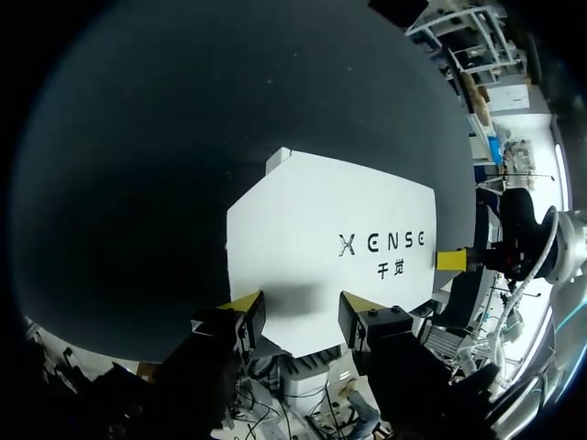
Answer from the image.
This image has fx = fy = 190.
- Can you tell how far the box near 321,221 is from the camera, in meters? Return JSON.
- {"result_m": 0.130}
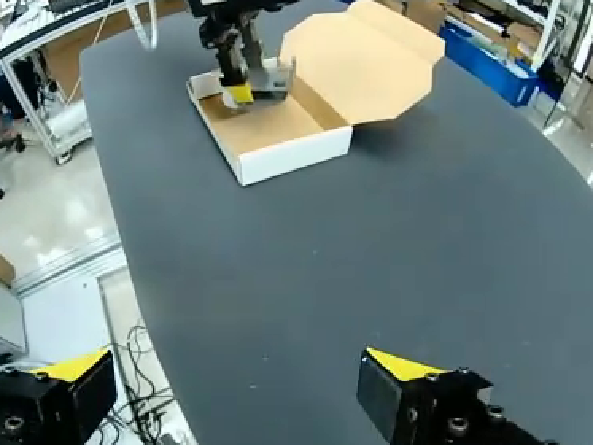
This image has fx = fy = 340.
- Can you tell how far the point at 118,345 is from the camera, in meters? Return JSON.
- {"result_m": 0.909}
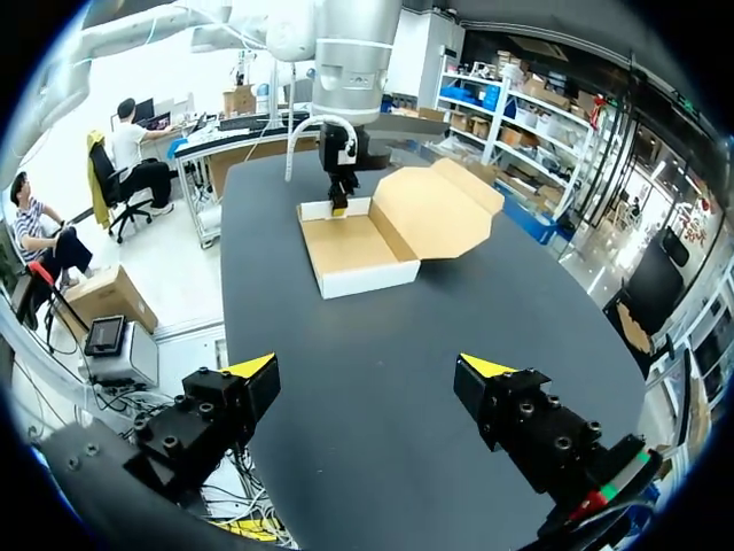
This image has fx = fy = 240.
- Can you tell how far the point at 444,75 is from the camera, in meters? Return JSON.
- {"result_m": 2.539}
